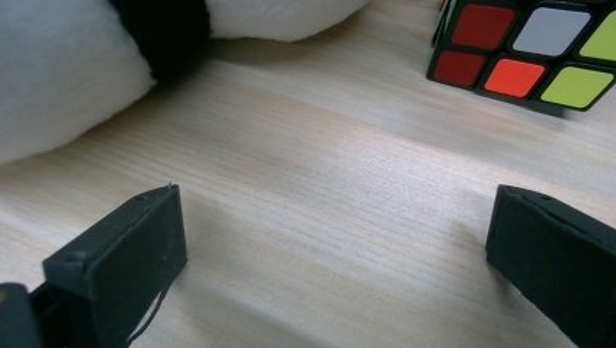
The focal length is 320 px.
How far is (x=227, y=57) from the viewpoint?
0.135 metres

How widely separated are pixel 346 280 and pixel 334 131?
5.3cm

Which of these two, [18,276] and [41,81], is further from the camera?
[18,276]

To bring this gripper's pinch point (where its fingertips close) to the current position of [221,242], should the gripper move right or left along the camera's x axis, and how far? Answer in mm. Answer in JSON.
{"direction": "left", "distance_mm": 36}

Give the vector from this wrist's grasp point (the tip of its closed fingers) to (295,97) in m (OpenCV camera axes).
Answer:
(-0.013, -0.036, 0.012)

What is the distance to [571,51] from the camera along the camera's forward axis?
0.096m

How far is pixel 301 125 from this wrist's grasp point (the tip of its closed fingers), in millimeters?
28

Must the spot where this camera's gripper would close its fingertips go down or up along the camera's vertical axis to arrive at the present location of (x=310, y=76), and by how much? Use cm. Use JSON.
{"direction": "up", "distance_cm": 4.7}

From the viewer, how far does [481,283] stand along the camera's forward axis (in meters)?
0.092

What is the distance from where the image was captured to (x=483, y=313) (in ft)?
0.291

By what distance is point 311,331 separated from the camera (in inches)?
3.44

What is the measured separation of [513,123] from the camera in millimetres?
118

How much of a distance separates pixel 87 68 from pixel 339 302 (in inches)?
3.55

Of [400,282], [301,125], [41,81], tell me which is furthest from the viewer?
[301,125]

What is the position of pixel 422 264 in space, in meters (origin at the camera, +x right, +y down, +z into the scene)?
(0.035, 0.028, 0.095)

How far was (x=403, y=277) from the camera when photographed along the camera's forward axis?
0.094 metres

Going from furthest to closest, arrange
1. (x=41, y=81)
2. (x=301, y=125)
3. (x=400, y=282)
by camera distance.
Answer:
1. (x=301, y=125)
2. (x=400, y=282)
3. (x=41, y=81)

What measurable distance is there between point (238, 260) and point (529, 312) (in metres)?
0.085

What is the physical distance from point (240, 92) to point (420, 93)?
0.235 ft

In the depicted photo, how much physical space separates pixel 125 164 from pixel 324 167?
0.232 feet

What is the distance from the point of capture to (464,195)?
10.5 cm

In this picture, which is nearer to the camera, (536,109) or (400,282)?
(400,282)

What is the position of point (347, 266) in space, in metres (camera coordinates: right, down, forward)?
(0.012, 0.028, 0.095)

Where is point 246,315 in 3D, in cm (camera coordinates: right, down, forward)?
(-1.7, 4.0, 8.9)

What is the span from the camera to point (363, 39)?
5.46 inches

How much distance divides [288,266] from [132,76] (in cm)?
7.1
